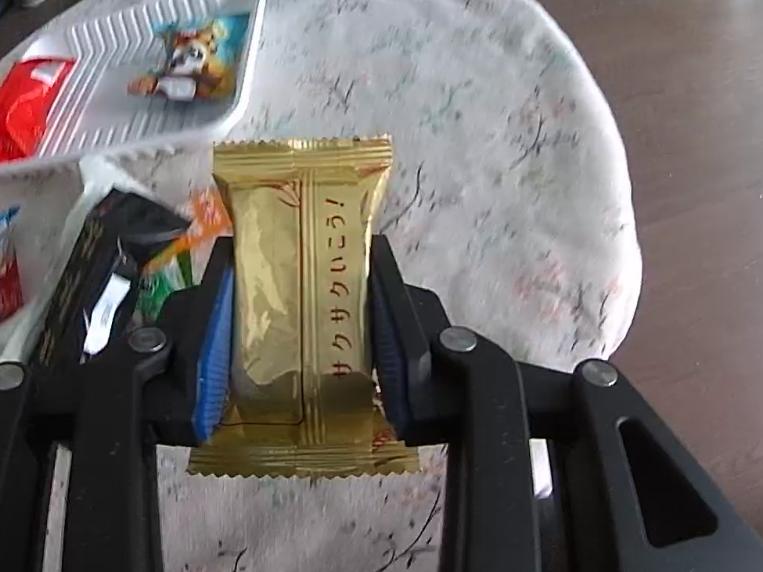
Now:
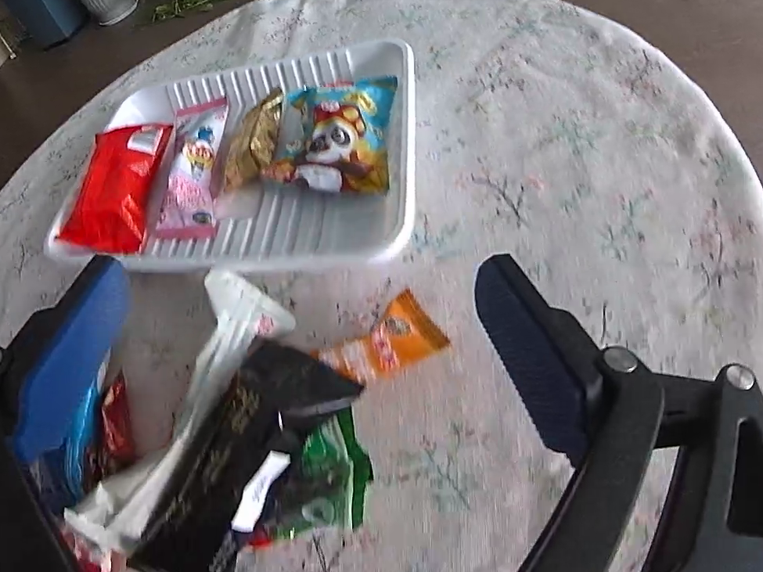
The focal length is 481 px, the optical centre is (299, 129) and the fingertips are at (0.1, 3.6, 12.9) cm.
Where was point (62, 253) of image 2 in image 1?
out of view
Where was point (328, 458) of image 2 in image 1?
[169, 294]
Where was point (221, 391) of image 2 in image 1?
[78, 233]
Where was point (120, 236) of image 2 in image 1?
[19, 150]
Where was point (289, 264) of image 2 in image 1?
[142, 144]
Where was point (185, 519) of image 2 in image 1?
[49, 352]
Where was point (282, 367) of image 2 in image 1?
[123, 203]
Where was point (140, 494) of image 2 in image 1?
[16, 333]
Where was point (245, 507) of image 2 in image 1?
[94, 331]
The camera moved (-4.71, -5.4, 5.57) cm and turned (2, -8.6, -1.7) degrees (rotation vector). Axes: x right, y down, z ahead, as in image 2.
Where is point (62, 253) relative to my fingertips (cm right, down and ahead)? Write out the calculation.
Match in image 1: out of view, so can't triangulate
Depth ≈ 31.4 cm
Right of the camera ≈ -17.4 cm
Down from the camera ≈ 9.1 cm
Offset = (right, down, depth) − fingertips = (-17.4, 9.1, 31.4) − (0.1, 3.6, 12.9) = (-17.5, 5.5, 18.5) cm
Between the fingers? no
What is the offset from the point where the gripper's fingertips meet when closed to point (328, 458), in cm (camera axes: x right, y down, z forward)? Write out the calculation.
Match in image 1: (169, 294)
Lens distortion: too large to triangulate
Depth ≈ 17.9 cm
Right of the camera ≈ 1.3 cm
Down from the camera ≈ 14.7 cm
Offset = (right, down, depth) − fingertips = (1.3, 14.7, 17.9) − (0.1, 3.6, 12.9) = (1.2, 11.1, 5.0) cm
Between the fingers? no
